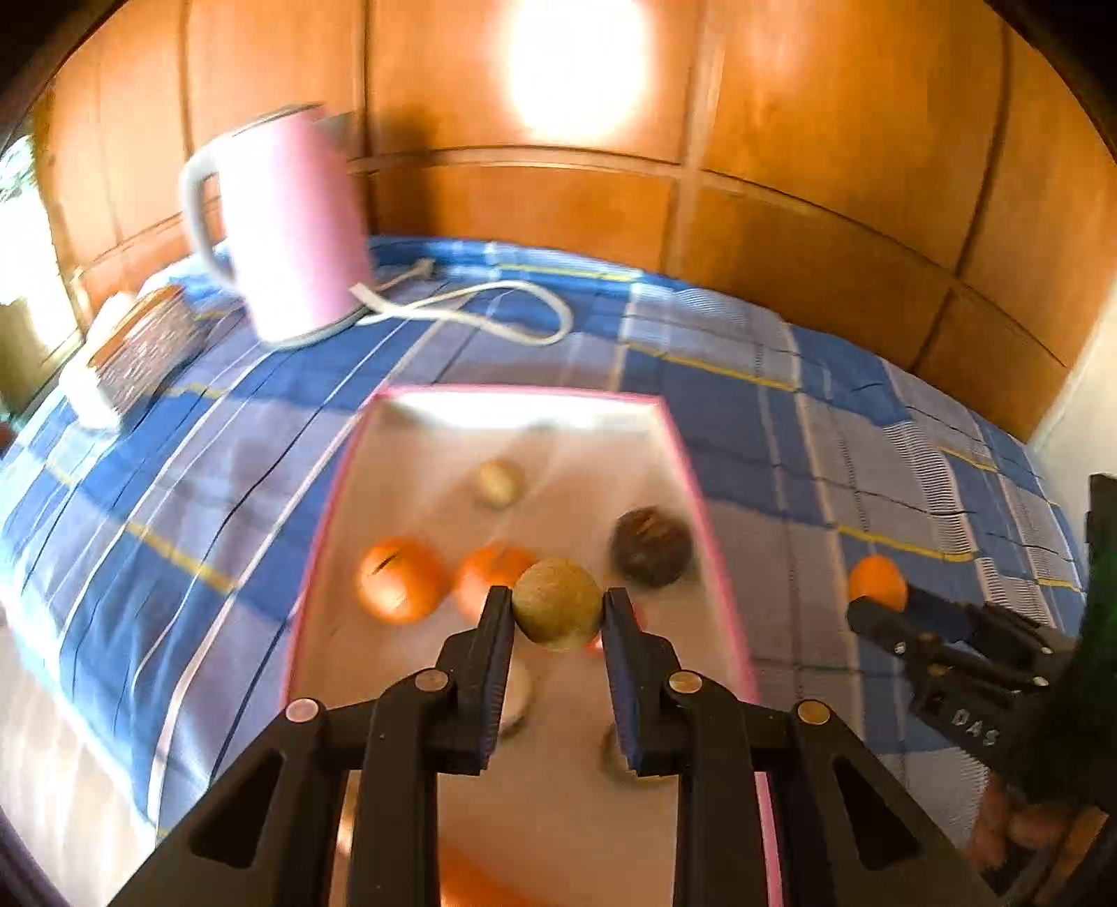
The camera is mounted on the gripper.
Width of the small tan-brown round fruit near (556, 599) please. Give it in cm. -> 2.3
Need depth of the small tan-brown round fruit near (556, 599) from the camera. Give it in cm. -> 10.7
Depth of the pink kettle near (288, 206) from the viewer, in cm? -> 26.2
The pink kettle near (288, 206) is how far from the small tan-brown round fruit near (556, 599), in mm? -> 393
